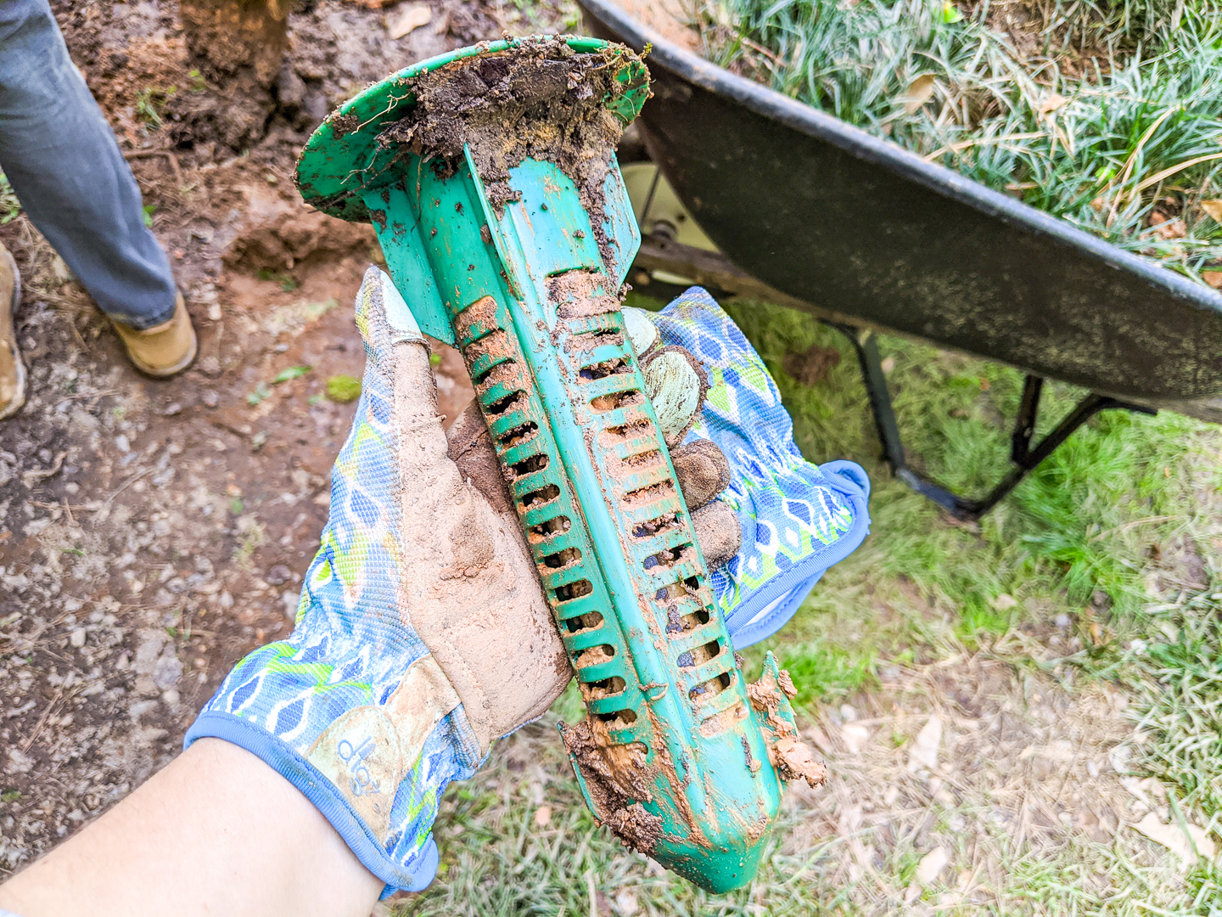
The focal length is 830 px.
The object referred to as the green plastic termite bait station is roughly 221 mm long.
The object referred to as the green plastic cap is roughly 92 mm long.
